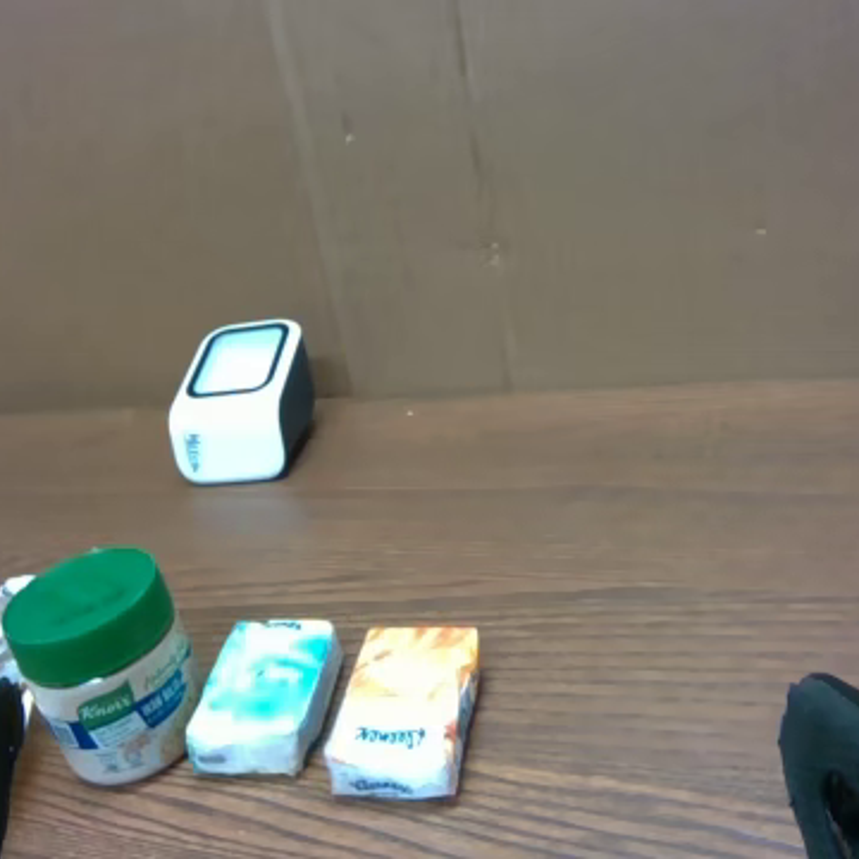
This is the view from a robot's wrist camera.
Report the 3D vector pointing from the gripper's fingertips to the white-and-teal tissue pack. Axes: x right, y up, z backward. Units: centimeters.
(-6.6, -9.1, -22.9)
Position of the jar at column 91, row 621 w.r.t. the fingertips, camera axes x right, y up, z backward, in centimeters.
(-13.0, -4.4, -21.5)
